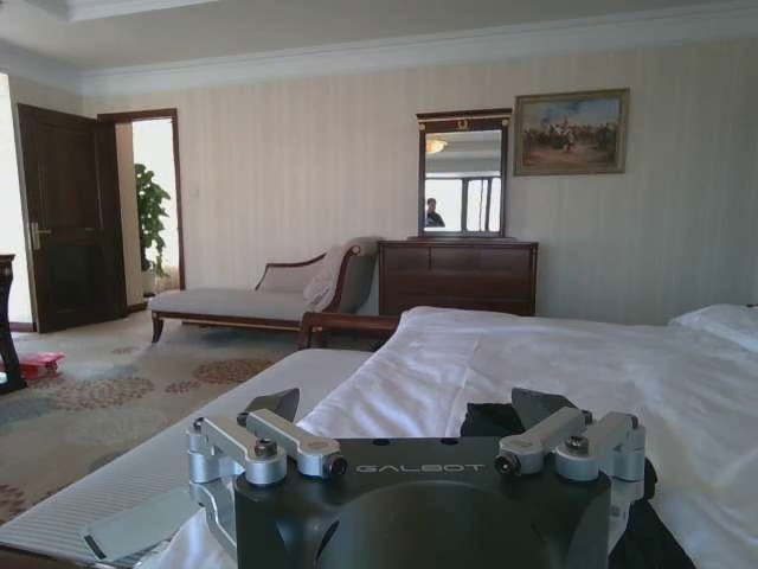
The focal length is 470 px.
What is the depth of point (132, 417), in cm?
237.3
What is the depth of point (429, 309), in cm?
196.1
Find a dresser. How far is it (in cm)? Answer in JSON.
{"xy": [448, 273], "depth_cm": 341.4}
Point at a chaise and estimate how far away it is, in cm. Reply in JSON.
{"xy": [327, 283], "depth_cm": 355.5}
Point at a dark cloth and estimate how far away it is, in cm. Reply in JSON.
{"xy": [648, 545], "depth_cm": 50.3}
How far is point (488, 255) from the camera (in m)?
3.325
